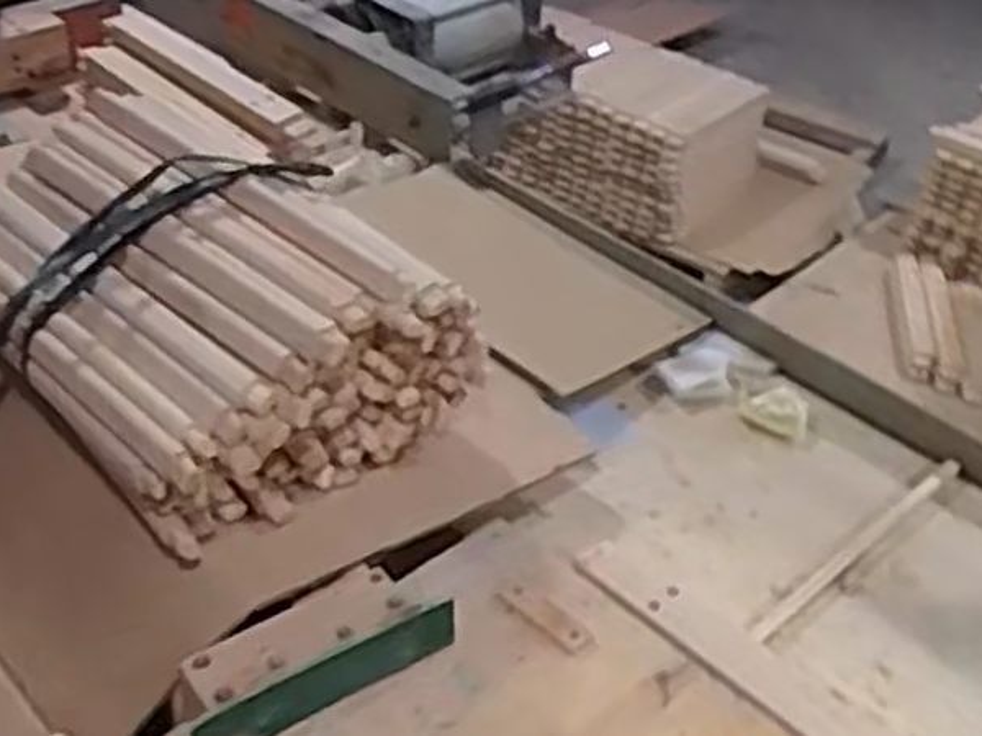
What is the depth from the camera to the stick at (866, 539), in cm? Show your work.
Opposite edges: (752, 638), (956, 461)
True size parallel to the image plane: about 24.6 cm
Size in pixels = sqrt((956 - 752)^2 + (638 - 461)^2) = 270 px
Focal length: about 1220 px
Depth = focal length * true size / size in pixels = 1220 * 24.6 / 270 = 111.2 cm
